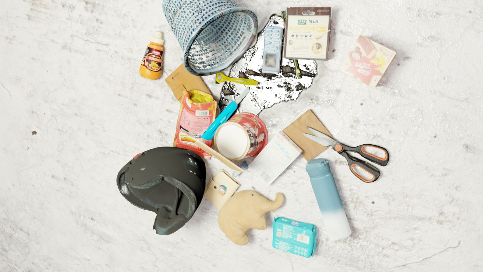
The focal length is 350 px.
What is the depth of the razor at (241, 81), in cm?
100.5
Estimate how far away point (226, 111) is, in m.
1.006
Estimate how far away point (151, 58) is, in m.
1.049
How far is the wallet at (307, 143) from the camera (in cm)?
95.4
